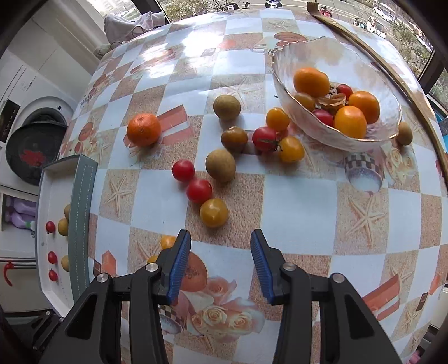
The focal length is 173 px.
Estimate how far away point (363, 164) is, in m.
0.12
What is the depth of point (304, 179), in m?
0.13
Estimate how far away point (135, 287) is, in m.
0.06
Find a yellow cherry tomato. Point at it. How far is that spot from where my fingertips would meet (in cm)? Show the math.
Where the fingertips would meet: pixel (221, 238), depth ≈ 12.9 cm
Yellow cherry tomato: pixel (214, 213), depth ≈ 12.8 cm
Forward = object depth - fingertip depth = 12.8 - 12.9 = -0.1 cm
Right of the fingertips ≈ -0.5 cm
Down from the fingertips ≈ -2.0 cm
Distance = sqrt(forward^2 + right^2 + down^2) = sqrt((-0.1)^2 + (-0.5)^2 + (-2.0)^2) = 2.1 cm
